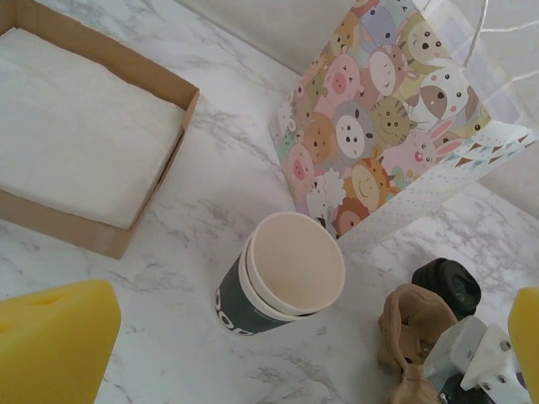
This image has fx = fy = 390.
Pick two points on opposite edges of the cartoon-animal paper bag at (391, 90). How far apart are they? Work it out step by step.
True size ≈ 22.8 cm
Edges: (344, 19), (458, 191)
Apparent size = √((458 − 344)² + (191 − 19)²) = 206 px
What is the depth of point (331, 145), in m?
0.457
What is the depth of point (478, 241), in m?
0.712
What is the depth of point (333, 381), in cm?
41.6
